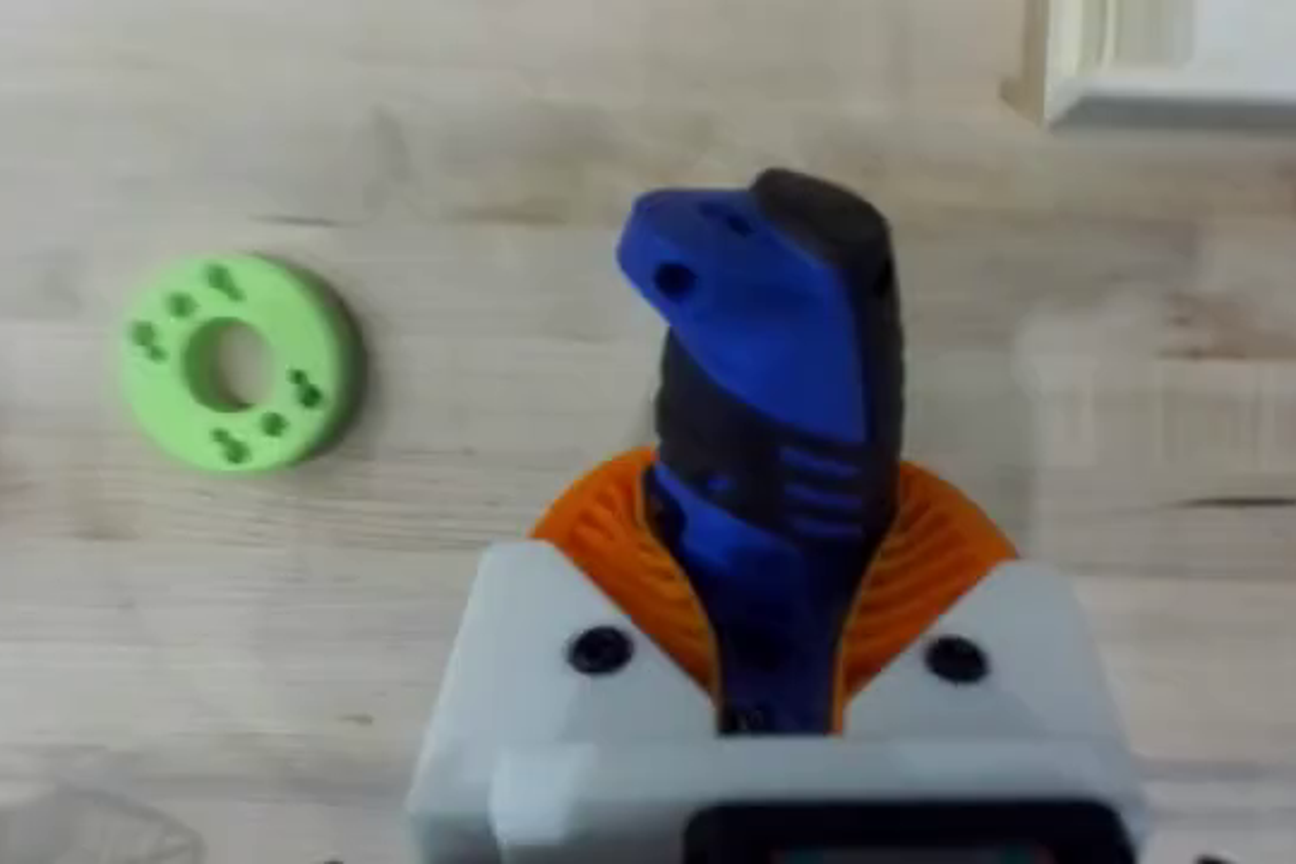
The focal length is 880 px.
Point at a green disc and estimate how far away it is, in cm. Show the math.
Pixel: (222, 433)
Endpoints: (124, 374), (353, 353)
Apparent size = √((353 − 124)² + (374 − 353)²) = 230 px
Real size ≈ 9.0 cm
Depth = focal length × real size / apparent size = 880 × 9.0 / 230 = 34.4 cm
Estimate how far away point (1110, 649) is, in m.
0.374
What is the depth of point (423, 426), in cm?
36.9
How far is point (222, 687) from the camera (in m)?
0.382
